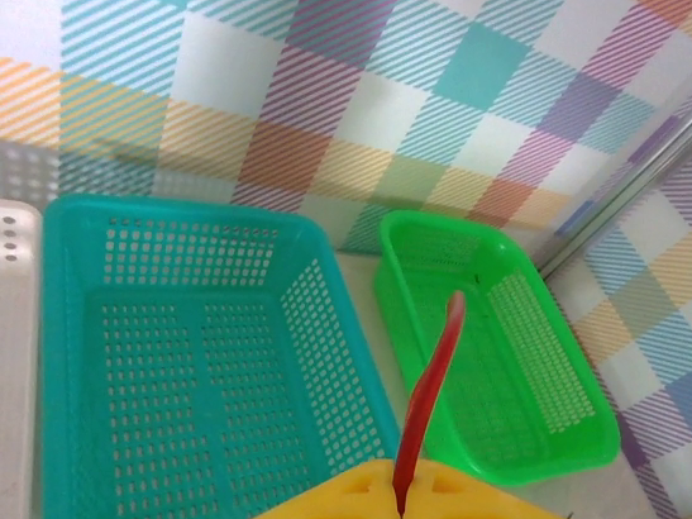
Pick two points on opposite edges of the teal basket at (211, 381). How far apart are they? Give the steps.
Physical span ≈ 26.2 cm
Edge pixels: (43, 399), (386, 399)
Apparent span = 386 − 43 = 343 px
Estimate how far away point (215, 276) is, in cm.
55.2
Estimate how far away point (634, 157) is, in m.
0.779
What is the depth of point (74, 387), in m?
0.361
